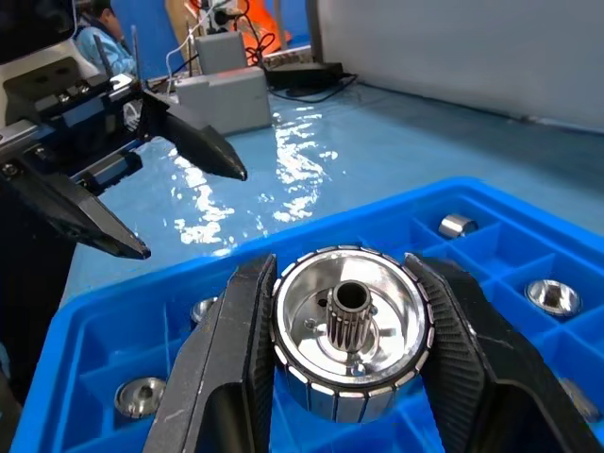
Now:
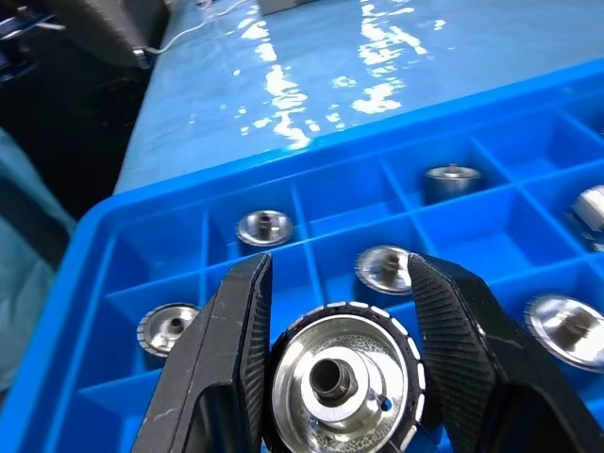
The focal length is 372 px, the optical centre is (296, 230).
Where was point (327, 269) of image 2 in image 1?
hidden
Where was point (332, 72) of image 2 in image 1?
[254, 190]
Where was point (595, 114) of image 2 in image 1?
[430, 218]
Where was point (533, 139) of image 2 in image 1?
[397, 235]
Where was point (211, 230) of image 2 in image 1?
[169, 316]
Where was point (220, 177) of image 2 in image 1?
[176, 274]
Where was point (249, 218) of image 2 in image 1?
[200, 304]
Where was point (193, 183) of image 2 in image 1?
[154, 279]
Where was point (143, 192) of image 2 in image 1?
[111, 289]
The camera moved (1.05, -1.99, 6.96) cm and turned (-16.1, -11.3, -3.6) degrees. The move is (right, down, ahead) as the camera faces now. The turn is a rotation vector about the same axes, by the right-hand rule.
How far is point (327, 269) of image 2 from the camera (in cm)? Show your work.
Match in image 1: hidden, so can't triangulate
Depth by eye: about 18.7 cm
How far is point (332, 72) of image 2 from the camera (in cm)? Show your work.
Match in image 1: (254, 190)
Lens distortion: small
Without the rotation = (254, 190) rotated by (16.1, 11.3, 3.6) degrees = (334, 77)
Shift in y = 77 - 72 = 5 px, too small to triangulate
Depth by eye: about 41.1 cm
